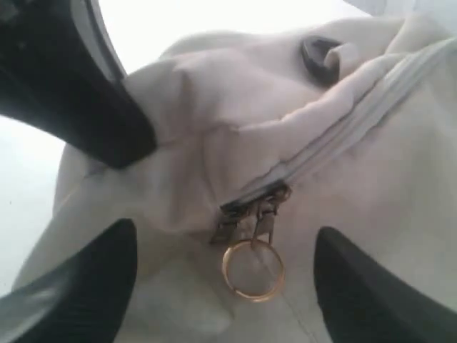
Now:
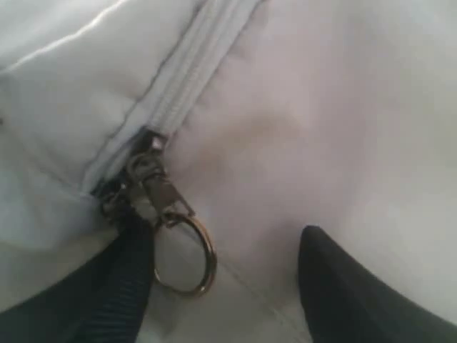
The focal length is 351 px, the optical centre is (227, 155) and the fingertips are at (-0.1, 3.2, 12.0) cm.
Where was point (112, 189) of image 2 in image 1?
[236, 210]
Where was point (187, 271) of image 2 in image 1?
[251, 283]
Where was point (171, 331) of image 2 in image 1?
[233, 318]
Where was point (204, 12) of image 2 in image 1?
[344, 122]
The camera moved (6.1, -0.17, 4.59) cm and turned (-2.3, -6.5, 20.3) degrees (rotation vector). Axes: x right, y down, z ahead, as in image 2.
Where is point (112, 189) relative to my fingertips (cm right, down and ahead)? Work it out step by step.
Match in image 1: (236, 210)
Lens distortion: small
Corrected for the turn = (236, 210) rotated by (2.3, 6.5, -20.3) degrees = (291, 183)
Disparity in x = 291 - 112 = 179 px
Pixels from centre = 291 - 227 = 64 px
Depth = (focal length * move right - pixels from centre * move ahead) / disparity = (351 * 6.1 - 64 * 4.59) / 179 = (2141.1 - 293.76) / 179 = 1847.34 / 179 = 10.3 cm
Right of the camera = (x - centre x) * depth / focal length = (112 - 227) * 10.3 / 351 = -3.4 cm
Down from the camera = (y - centre y) * depth / focal length = (189 - 155) * 10.3 / 351 = 1.0 cm
Offset = (right, down, depth) - fingertips = (-3.4, 1.0, 10.3) - (-0.1, 3.2, 12.0) = (-3.3, -2.2, -1.7) cm
Would the fingertips close on that exact spot? no
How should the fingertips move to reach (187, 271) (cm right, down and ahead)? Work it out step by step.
Match in image 1: (251, 283)
Lens distortion: small
Corrected for the turn = (251, 283) rotated by (2.3, 6.5, -20.3) degrees = (331, 247)
Disparity in x = 331 - 187 = 144 px
Pixels from centre = 331 - 227 = 104 px
Depth = (focal length * move right - pixels from centre * move ahead) / disparity = (351 * 6.1 - 104 * 4.59) / 144 = (2141.1 - 477.36) / 144 = 1663.74 / 144 = 11.6 cm
Right of the camera = (x - centre x) * depth / focal length = (187 - 227) * 11.6 / 351 = -1.3 cm
Down from the camera = (y - centre y) * depth / focal length = (271 - 155) * 11.6 / 351 = 3.8 cm
Offset = (right, down, depth) - fingertips = (-1.3, 3.8, 11.6) - (-0.1, 3.2, 12.0) = (-1.2, 0.6, -0.4) cm
Would the fingertips close on that exact spot? yes
